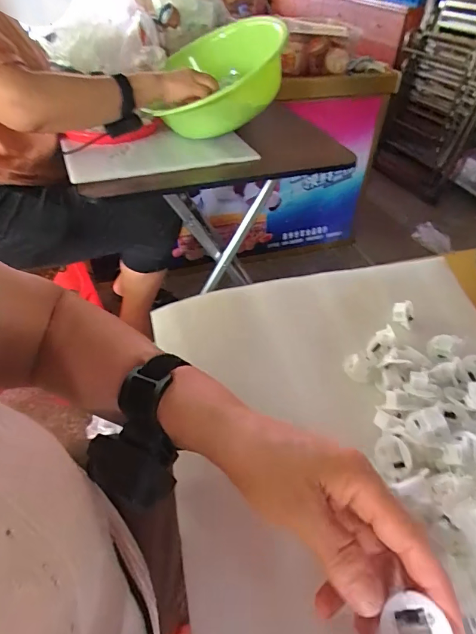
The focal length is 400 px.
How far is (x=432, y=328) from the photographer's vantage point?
0.446 metres

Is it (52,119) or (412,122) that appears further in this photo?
(412,122)

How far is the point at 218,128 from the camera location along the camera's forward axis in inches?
34.65

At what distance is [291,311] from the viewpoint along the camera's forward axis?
0.464 metres

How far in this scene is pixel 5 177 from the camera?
0.824m

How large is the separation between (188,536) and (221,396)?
0.128m

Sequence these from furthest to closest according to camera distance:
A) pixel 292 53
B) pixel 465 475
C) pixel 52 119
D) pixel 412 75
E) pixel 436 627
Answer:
pixel 412 75, pixel 292 53, pixel 52 119, pixel 465 475, pixel 436 627

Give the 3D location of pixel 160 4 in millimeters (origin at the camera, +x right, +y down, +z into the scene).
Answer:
(-243, -979, 1230)

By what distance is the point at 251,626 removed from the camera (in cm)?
27.9

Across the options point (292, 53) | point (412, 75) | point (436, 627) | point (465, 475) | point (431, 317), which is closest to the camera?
point (436, 627)

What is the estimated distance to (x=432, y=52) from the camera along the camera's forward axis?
1903 mm

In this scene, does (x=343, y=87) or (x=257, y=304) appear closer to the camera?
(x=257, y=304)

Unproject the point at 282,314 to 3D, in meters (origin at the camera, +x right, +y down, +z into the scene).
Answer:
(0.051, -0.004, 0.466)

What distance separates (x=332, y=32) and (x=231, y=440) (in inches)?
57.13

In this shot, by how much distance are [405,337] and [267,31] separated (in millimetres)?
720

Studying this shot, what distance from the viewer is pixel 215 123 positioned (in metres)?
0.867

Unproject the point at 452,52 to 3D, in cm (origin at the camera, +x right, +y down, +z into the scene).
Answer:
(105.0, -129.8, 187.8)

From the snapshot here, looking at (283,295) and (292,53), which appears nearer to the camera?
(283,295)

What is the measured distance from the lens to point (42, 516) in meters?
0.200

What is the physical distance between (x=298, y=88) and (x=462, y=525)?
1370 millimetres

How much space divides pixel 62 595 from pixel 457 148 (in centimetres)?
233.9

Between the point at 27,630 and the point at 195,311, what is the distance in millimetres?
315

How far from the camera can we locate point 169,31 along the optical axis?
3.802 ft
